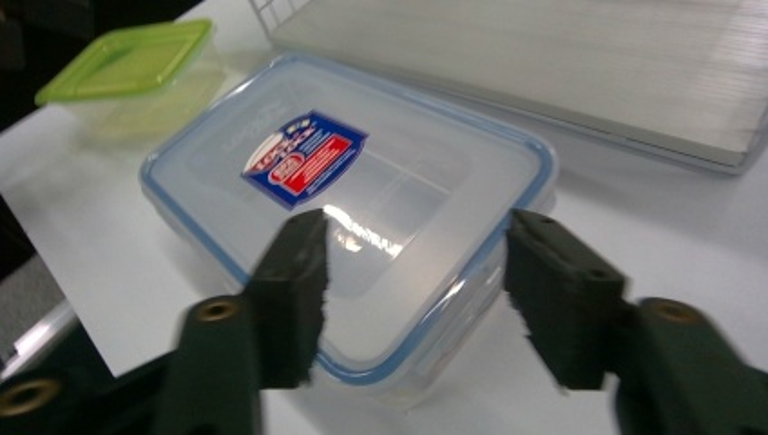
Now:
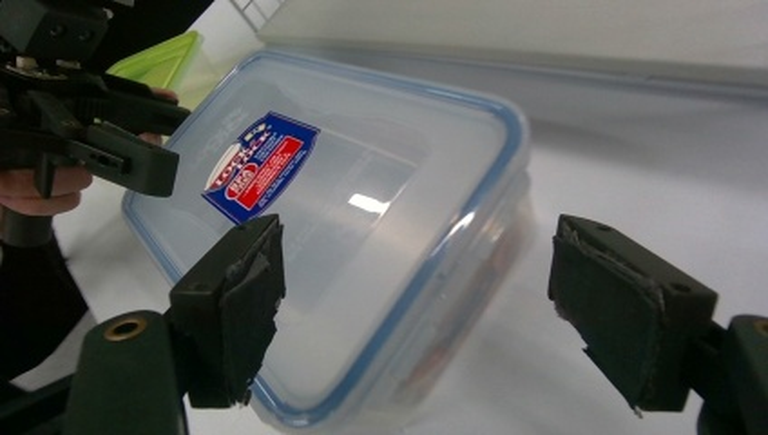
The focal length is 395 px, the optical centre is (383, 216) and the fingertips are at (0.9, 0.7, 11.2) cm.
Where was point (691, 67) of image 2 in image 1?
[662, 137]
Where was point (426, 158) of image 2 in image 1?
[466, 176]
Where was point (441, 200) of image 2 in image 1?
[479, 212]
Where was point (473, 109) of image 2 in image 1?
[510, 140]
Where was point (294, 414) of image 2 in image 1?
[349, 373]
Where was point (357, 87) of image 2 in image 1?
[401, 105]
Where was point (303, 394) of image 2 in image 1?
[357, 359]
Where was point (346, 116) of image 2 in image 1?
[391, 128]
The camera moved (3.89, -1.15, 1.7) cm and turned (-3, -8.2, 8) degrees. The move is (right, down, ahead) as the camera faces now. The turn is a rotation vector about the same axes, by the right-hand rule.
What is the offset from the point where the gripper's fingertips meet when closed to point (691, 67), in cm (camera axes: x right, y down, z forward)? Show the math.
Match in image 1: (662, 137)
Lens distortion: small
Corrected for the turn = (662, 137) rotated by (3, 8.2, -8) degrees = (744, 56)
Disparity in x = 744 - 691 = 53 px
Pixels from centre = 744 - 383 = 361 px
Depth = (focal length × move right - pixels from centre × move ahead) / disparity = (395 × 3.89 - 361 × 1.7) / 53 = (1536.55 - 613.7) / 53 = 922.85 / 53 = 17.4 cm
Right of the camera ≈ 13.7 cm
Down from the camera ≈ -6.7 cm
From the fingertips = (right, down, depth) - fingertips = (13.7, -6.7, 17.4) - (0.9, 0.7, 11.2) = (12.8, -7.4, 6.2) cm
Between the fingers? no
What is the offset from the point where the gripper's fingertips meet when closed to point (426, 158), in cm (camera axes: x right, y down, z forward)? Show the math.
Match in image 1: (466, 176)
Lens distortion: small
Corrected for the turn = (466, 176) rotated by (3, 8.2, -8) degrees = (520, 137)
Disparity in x = 520 - 426 = 94 px
Pixels from centre = 520 - 383 = 137 px
Depth = (focal length × move right - pixels from centre × move ahead) / disparity = (395 × 3.89 - 137 × 1.7) / 94 = (1536.55 - 232.9) / 94 = 1303.65 / 94 = 13.9 cm
Right of the camera = (x - centre x) × depth / focal length = (426 - 383) × 13.9 / 395 = 1.5 cm
Down from the camera = (y - centre y) × depth / focal length = (158 - 216) × 13.9 / 395 = -2.0 cm
From the fingertips = (right, down, depth) - fingertips = (1.5, -2.0, 13.9) - (0.9, 0.7, 11.2) = (0.6, -2.7, 2.7) cm
Between the fingers? no
